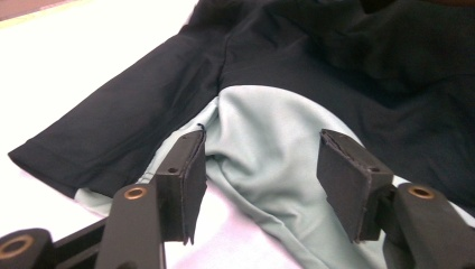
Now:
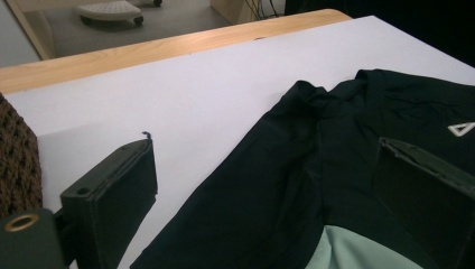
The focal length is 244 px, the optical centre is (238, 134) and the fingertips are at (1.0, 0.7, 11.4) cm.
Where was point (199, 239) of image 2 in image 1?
[88, 128]
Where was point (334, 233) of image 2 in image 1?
[220, 93]
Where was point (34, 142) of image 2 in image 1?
out of view
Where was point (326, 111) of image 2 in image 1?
[241, 12]
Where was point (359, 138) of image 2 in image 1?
[268, 23]
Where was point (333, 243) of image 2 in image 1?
[218, 102]
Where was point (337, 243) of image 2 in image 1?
[221, 100]
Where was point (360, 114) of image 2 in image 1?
[271, 4]
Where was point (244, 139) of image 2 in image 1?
[156, 49]
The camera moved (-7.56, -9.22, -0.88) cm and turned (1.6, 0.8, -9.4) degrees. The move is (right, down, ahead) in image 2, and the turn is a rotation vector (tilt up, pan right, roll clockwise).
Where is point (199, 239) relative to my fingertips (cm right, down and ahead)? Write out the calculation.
Match in image 1: (88, 128)
Lens distortion: small
Without the rotation = (88, 128) rotated by (-1.6, -0.8, 9.4) degrees = (86, 110)
Shift in y = 110 - 239 = -129 px
Pixels from centre = 110 - 134 = -24 px
Depth = (focal length * move down - pixels from centre * move ahead) / shift = (244 * (-9.22) - (-24) * (-0.88)) / (-129) = (-2249.68 - 21.12) / (-129) = -2270.8 / (-129) = 17.6 cm
Right of the camera = (x - centre x) * depth / focal length = (199 - 238) * 17.6 / 244 = -2.8 cm
Down from the camera = (y - centre y) * depth / focal length = (239 - 134) * 17.6 / 244 = 7.6 cm
Offset = (right, down, depth) - fingertips = (-2.8, 7.6, 17.6) - (1.0, 0.7, 11.4) = (-3.8, 6.9, 6.2) cm
Between the fingers? no
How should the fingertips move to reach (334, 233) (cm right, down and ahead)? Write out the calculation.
Match in image 1: (220, 93)
Lens distortion: small
Without the rotation = (220, 93) rotated by (-1.6, -0.8, 9.4) degrees = (223, 97)
Shift in y = 97 - 233 = -136 px
Pixels from centre = 97 - 134 = -37 px
Depth = (focal length * move down - pixels from centre * move ahead) / shift = (244 * (-9.22) - (-37) * (-0.88)) / (-136) = (-2249.68 - 32.56) / (-136) = -2282.24 / (-136) = 16.8 cm
Right of the camera = (x - centre x) * depth / focal length = (334 - 238) * 16.8 / 244 = 6.6 cm
Down from the camera = (y - centre y) * depth / focal length = (233 - 134) * 16.8 / 244 = 6.8 cm
Offset = (right, down, depth) - fingertips = (6.6, 6.8, 16.8) - (1.0, 0.7, 11.4) = (5.6, 6.1, 5.4) cm
Between the fingers? no
